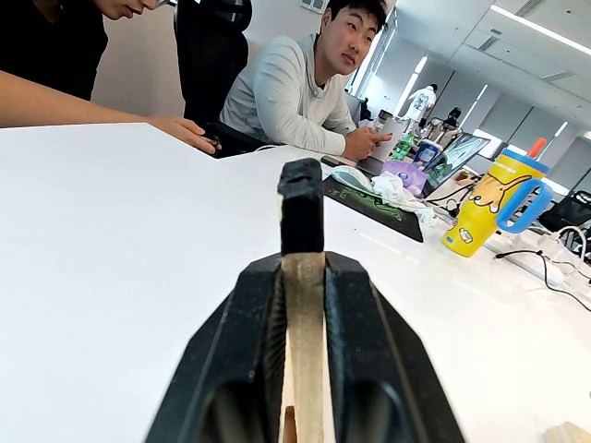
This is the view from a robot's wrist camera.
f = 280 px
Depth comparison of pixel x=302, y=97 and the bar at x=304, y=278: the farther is pixel x=302, y=97.
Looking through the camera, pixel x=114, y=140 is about 0.38 m away.
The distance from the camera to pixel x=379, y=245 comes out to 0.45 m.
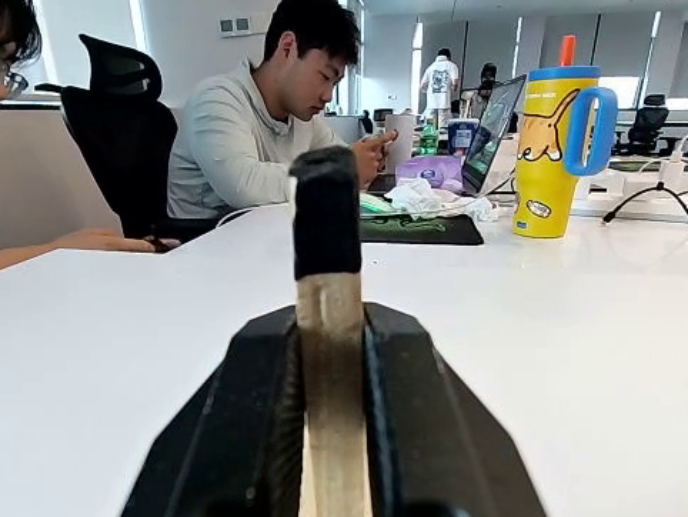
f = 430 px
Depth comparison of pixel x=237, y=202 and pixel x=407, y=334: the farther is pixel x=237, y=202.
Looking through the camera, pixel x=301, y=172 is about 0.08 m away.
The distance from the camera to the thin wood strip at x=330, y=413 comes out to 0.08 m.
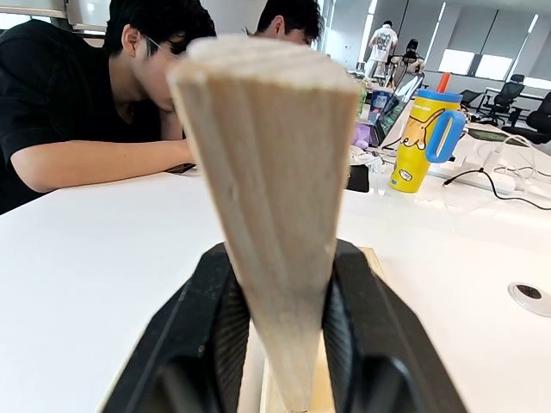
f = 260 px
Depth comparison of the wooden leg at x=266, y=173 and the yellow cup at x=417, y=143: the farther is the yellow cup.
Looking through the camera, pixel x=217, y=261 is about 0.07 m away.
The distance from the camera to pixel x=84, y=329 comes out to 0.24 m.
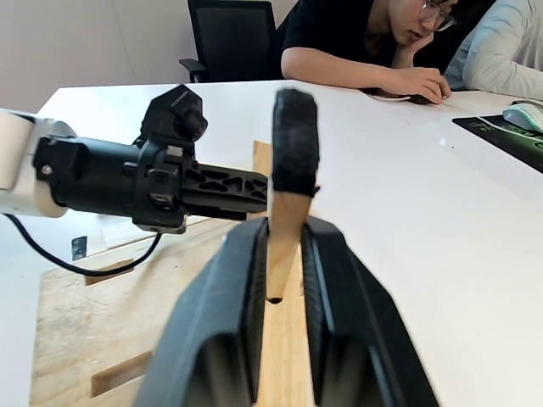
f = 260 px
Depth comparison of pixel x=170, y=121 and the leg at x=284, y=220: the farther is pixel x=170, y=121.
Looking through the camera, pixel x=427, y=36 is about 0.68 m away.
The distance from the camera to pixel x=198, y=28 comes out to 1.10 m.
